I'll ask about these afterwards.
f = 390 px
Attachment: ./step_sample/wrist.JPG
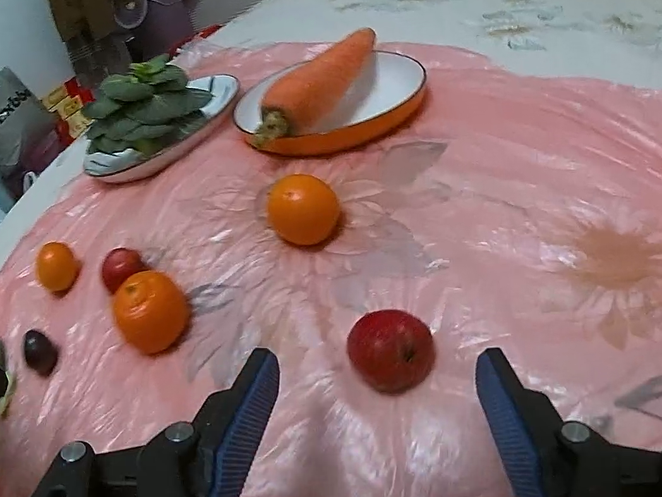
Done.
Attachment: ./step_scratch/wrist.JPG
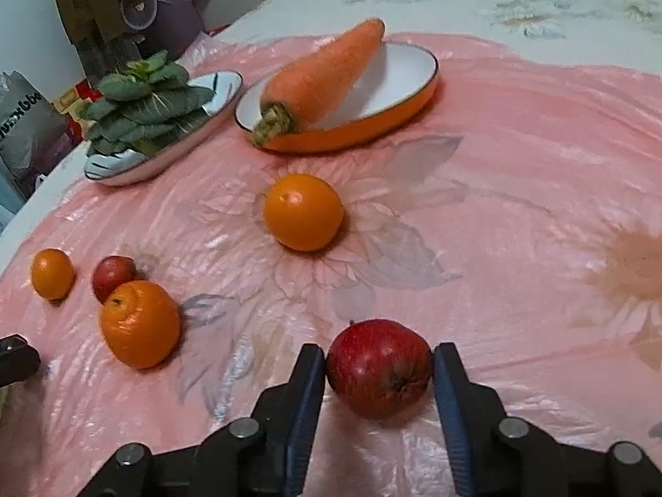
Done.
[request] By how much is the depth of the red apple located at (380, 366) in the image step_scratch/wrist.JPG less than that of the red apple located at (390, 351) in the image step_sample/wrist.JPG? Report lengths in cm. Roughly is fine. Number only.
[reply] 3
